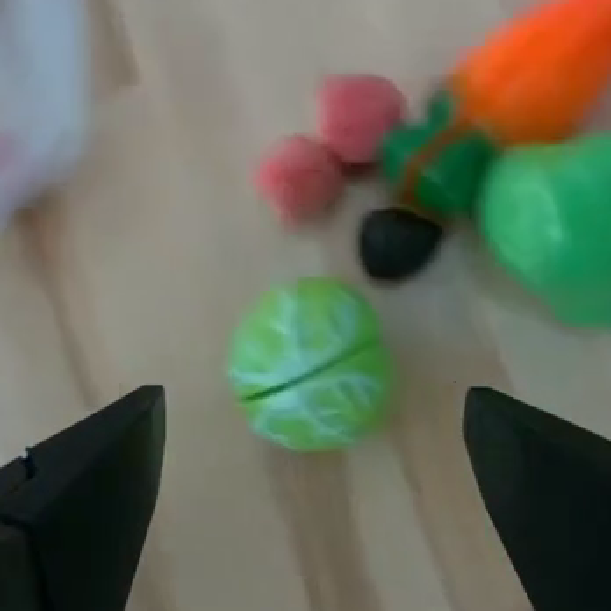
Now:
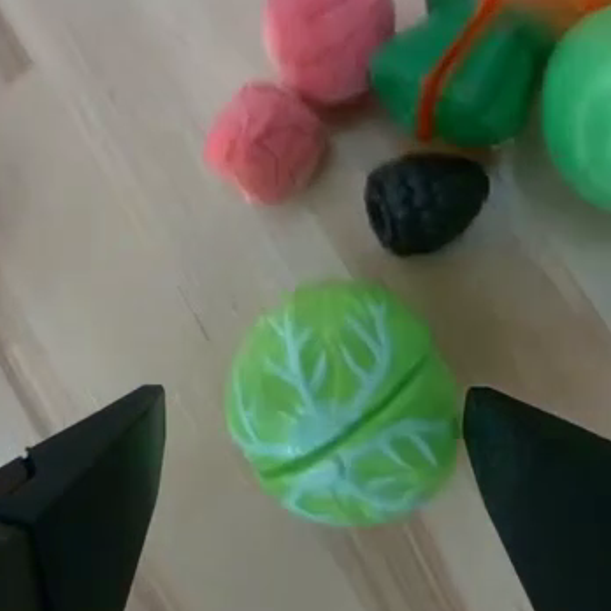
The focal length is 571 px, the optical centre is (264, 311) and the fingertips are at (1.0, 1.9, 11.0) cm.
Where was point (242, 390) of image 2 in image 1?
[250, 335]
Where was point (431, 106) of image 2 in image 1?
[413, 179]
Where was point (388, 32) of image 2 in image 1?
[398, 124]
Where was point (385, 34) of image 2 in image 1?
[395, 125]
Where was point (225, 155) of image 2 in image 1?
[266, 180]
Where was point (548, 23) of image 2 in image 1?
[493, 144]
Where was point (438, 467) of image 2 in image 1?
[371, 411]
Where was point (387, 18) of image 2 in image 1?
[398, 115]
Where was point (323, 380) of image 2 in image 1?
[308, 334]
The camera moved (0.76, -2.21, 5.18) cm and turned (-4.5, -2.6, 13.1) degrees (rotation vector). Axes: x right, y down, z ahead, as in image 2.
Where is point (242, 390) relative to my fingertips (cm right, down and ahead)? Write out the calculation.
Same point in image 1: (250, 335)
Lens distortion: small
Corrected for the turn = (250, 335) rotated by (4.5, 2.6, -13.1) degrees = (276, 290)
Disparity in y = 290 - 390 = -100 px
Pixels from centre = 290 - 311 = -21 px
Depth = (focal length × move down - pixels from centre × move ahead) / disparity = (571 × (-2.21) - (-21) × 5.18) / (-100) = (-1261.91 - (-108.78)) / (-100) = -1153.13 / (-100) = 11.5 cm
Right of the camera = (x - centre x) × depth / focal length = (242 - 264) × 11.5 / 571 = -0.4 cm
Down from the camera = (y - centre y) × depth / focal length = (390 - 311) × 11.5 / 571 = 1.6 cm
Offset = (right, down, depth) - fingertips = (-0.4, 1.6, 11.5) - (1.0, 1.9, 11.0) = (-1.4, -0.3, 0.5) cm
Between the fingers? maybe
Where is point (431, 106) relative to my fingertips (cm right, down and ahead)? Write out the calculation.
Same point in image 1: (413, 179)
Lens distortion: small
Corrected for the turn = (413, 179) rotated by (4.5, 2.6, -13.1) degrees = (404, 94)
Disparity in x = 404 - 431 = -27 px
Pixels from centre = 404 - 264 = 140 px
Depth = (focal length × move right - pixels from centre × move ahead) / disparity = (571 × 0.76 - 140 × 5.18) / (-27) = (433.96 - 725.2) / (-27) = -291.24 / (-27) = 10.8 cm
Right of the camera = (x - centre x) × depth / focal length = (431 - 264) × 10.8 / 571 = 3.2 cm
Down from the camera = (y - centre y) × depth / focal length = (106 - 311) × 10.8 / 571 = -3.9 cm
Offset = (right, down, depth) - fingertips = (3.2, -3.9, 10.8) - (1.0, 1.9, 11.0) = (2.2, -5.8, -0.2) cm
Between the fingers? no
